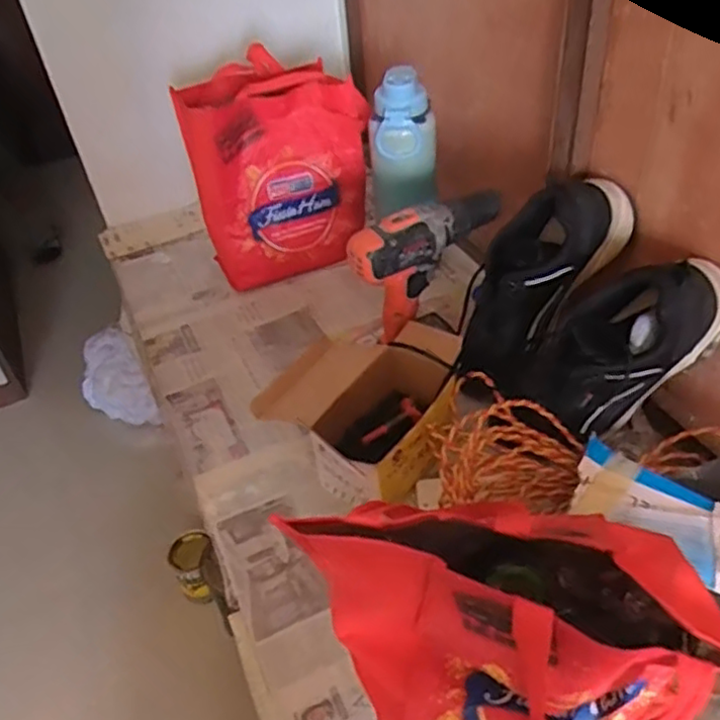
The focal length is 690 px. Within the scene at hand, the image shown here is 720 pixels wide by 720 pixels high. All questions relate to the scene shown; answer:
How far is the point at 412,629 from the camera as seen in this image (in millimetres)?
502

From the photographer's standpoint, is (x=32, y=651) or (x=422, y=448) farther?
(x=32, y=651)

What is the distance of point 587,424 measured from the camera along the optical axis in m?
0.677

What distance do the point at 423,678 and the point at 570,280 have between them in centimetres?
41.5

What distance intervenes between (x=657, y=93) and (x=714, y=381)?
0.925 ft

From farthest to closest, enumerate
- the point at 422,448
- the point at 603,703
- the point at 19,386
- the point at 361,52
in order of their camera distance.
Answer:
the point at 19,386, the point at 361,52, the point at 422,448, the point at 603,703

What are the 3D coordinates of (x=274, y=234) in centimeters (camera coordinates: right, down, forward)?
(-11.8, -17.3, 94.9)

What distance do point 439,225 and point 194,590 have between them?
3.387 feet

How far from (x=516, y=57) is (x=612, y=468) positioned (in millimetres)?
504

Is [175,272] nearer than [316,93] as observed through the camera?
No

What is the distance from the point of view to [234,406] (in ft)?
2.825

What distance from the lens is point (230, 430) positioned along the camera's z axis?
32.38 inches

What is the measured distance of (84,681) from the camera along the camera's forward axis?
1652 millimetres

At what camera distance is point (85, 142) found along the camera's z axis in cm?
114.8

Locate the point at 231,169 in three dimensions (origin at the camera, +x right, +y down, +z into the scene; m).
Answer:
(-0.165, -0.244, 0.883)

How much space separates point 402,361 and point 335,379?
0.081 m

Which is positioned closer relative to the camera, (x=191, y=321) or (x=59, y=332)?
(x=191, y=321)

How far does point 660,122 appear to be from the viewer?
2.056 feet

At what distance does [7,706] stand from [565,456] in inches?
59.99

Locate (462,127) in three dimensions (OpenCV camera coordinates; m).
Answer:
(0.144, -0.326, 0.967)

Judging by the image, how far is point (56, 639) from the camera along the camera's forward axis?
171.0cm

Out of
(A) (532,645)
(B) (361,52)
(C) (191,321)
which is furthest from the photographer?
(B) (361,52)

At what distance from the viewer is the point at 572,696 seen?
445 mm
